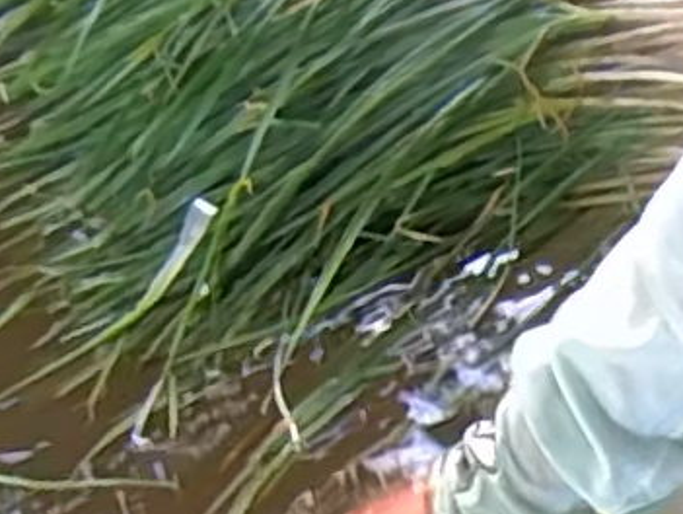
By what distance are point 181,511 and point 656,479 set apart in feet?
0.803

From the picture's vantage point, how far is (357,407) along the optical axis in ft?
1.844

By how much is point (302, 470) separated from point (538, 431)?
170mm

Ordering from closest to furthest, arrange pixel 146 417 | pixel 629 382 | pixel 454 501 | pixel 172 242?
pixel 629 382
pixel 454 501
pixel 146 417
pixel 172 242

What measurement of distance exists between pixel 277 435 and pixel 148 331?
0.107 meters

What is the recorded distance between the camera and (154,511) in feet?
1.792

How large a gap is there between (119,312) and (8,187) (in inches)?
5.81

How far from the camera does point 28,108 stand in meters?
0.761

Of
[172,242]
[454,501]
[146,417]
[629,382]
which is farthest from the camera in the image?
[172,242]

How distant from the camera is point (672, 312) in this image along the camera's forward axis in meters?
0.362

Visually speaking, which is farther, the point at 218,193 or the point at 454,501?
the point at 218,193

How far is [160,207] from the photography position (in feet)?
2.203

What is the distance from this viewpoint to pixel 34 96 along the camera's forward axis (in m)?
0.761

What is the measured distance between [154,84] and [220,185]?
11.2 centimetres

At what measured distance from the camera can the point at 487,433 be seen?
1.426 ft

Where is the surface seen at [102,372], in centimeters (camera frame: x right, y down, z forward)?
(-12.8, 6.1, 61.4)

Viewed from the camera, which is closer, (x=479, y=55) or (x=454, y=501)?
(x=454, y=501)

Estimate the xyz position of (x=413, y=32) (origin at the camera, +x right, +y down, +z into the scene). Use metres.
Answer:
(0.043, -0.136, 0.651)

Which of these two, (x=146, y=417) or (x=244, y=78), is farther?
(x=244, y=78)

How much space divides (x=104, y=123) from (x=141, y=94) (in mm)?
31

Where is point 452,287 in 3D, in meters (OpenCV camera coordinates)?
(0.061, 0.016, 0.598)

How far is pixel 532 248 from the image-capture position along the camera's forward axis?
0.617m

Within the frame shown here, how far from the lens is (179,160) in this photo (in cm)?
68.0
